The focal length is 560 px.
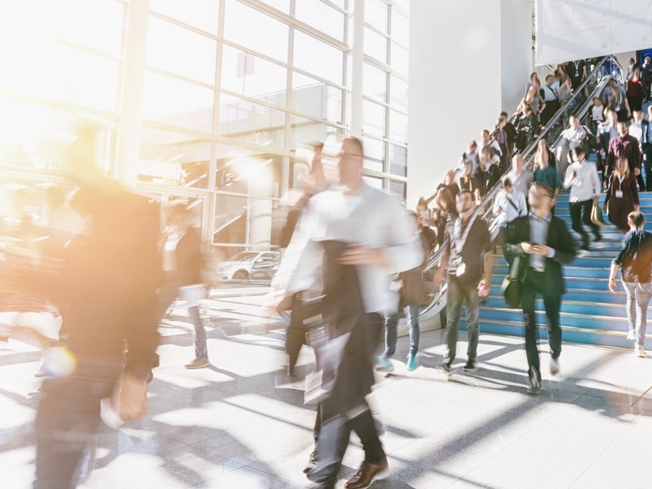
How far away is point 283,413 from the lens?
421 cm

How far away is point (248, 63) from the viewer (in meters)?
12.6

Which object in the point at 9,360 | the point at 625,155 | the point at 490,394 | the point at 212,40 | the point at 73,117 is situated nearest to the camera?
the point at 73,117

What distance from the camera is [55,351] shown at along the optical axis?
1.66 m

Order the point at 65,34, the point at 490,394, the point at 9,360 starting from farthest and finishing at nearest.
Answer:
the point at 65,34 > the point at 9,360 > the point at 490,394

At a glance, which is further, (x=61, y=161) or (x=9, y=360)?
(x=9, y=360)

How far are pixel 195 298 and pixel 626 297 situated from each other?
16.8 feet

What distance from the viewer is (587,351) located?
6.58 meters

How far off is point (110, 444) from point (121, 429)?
293mm

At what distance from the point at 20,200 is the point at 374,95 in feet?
46.1

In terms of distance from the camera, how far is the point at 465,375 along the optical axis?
537 centimetres

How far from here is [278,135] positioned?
13390 millimetres

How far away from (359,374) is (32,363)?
4.36m

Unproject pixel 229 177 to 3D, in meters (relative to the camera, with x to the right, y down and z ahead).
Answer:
(-2.15, -1.53, 12.42)

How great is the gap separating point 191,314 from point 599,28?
836cm

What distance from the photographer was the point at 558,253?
459 centimetres

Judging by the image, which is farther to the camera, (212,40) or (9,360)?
(212,40)

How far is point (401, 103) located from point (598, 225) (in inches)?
426

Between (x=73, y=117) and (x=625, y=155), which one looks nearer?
(x=73, y=117)

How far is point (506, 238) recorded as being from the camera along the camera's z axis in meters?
4.90

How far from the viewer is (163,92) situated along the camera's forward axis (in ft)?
35.9

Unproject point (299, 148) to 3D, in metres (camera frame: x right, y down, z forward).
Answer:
(-0.16, -0.60, 3.38)

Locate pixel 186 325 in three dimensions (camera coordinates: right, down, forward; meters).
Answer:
(-2.02, 1.14, 8.29)
